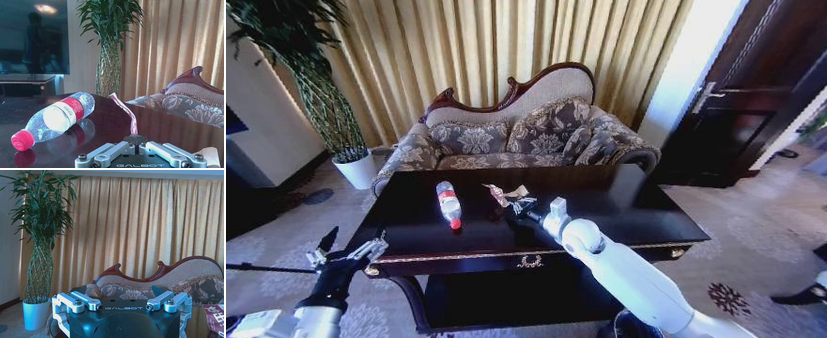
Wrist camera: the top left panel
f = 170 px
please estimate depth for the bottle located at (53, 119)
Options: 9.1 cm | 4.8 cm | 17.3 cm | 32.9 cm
32.9 cm
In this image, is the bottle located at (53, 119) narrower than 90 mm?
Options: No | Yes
Yes
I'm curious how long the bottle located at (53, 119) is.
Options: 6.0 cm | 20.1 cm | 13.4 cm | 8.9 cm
20.1 cm
